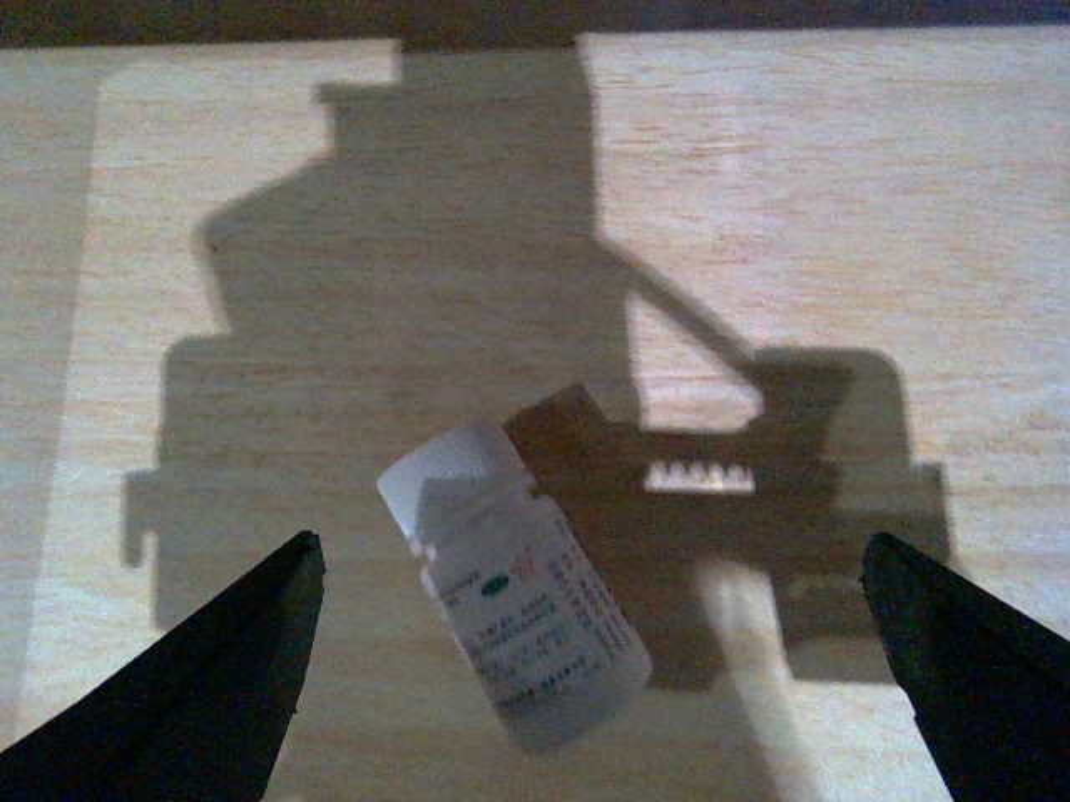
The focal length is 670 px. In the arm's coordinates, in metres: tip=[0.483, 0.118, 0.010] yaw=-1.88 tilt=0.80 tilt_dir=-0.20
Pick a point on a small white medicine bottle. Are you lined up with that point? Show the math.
Small white medicine bottle: pixel (512, 585)
Where the gripper would land if it went straight down: (589, 561)
Error right in the picture ≈ -0.012 m
Error up in the picture ≈ -0.004 m
Picture right, in the arm's axes = (cos(yaw), sin(yaw)) = (cos(-1.88), sin(-1.88)) = (-0.304, -0.953)
Picture up, in the arm's axes = (-sin(yaw), cos(yaw)) = (0.953, -0.304)
Move = error right · picture right + error up · picture up = -0.012 · (-0.304, -0.953) + (-0.004) · (0.953, -0.304) = (0.000, 0.013) m
Target = tip + move = (0.483, 0.118) + (0.000, 0.013) = (0.483, 0.131) m
Distance to move = √(0.000² + 0.013²) = 0.013 m
Lined up (within 0.02 m)? 0.013 < 0.02, so yes
